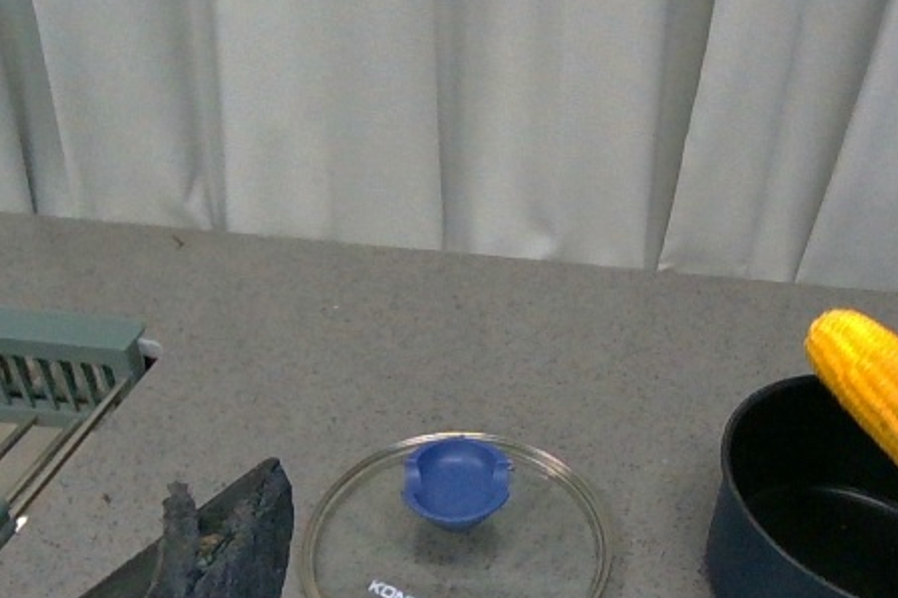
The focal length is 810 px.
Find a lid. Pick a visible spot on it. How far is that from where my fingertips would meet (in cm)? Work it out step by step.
Where the fingertips would meet: pixel (628, 488), depth ≈ 10.2 cm
Lid: pixel (456, 552), depth ≈ 44.7 cm
Ahead = object depth − fingertip depth = 44.7 − 10.2 = 34.5 cm
Right of the fingertips ≈ -6.1 cm
Down from the fingertips ≈ 9.8 cm
Distance = √(ahead² + right² + down²) = √(34.5² + (-6.1)² + 9.8²) = 36.4 cm
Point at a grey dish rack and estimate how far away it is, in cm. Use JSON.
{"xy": [9, 389], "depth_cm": 63.2}
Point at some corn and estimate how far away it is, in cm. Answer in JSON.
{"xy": [884, 381], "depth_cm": 35.4}
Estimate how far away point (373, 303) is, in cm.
66.1
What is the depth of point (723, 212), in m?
0.694
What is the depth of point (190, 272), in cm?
68.6
